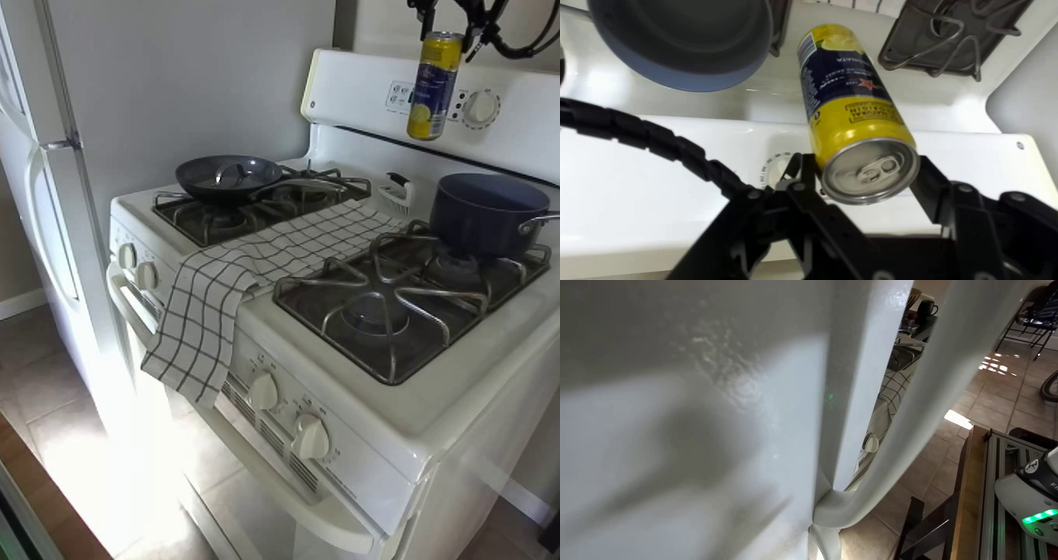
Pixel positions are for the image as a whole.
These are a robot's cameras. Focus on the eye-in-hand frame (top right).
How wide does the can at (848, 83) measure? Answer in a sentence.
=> The true width of the can at (848, 83) is 4.9 cm.
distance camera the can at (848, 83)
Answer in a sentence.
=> The camera sees the can at (848, 83) at a depth of 16.3 cm.
